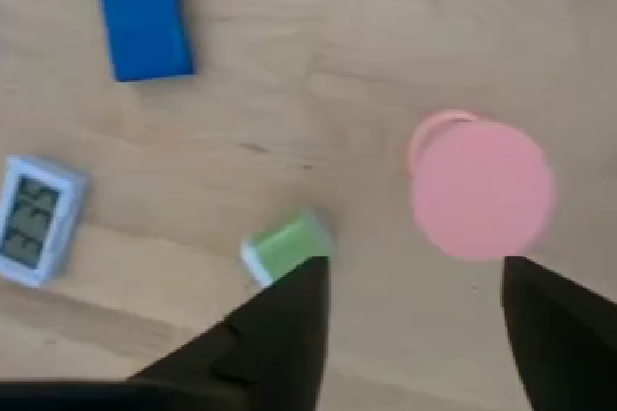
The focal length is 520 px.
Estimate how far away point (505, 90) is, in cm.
23.7
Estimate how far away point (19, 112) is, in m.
0.245
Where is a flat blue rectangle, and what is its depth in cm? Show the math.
Pixel: (141, 5)
Edges: (102, 14), (183, 2)
Size in the image = √((183 − 102)² + (14 − 2)²) = 82 px
Physical size ≈ 3.3 cm
Depth = focal length × physical size / size in the image = 520 × 3.3 / 82 = 20.9 cm
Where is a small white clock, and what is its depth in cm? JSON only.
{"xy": [26, 218], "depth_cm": 24.4}
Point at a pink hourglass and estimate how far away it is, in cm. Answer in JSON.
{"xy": [478, 189], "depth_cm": 15.1}
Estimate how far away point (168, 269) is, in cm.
26.0
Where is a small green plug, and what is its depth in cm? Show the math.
Pixel: (285, 245)
Edges: (247, 268), (327, 228)
Size in the image = √((327 − 247)² + (268 − 228)²) = 89 px
Physical size ≈ 4.1 cm
Depth = focal length × physical size / size in the image = 520 × 4.1 / 89 = 24.0 cm
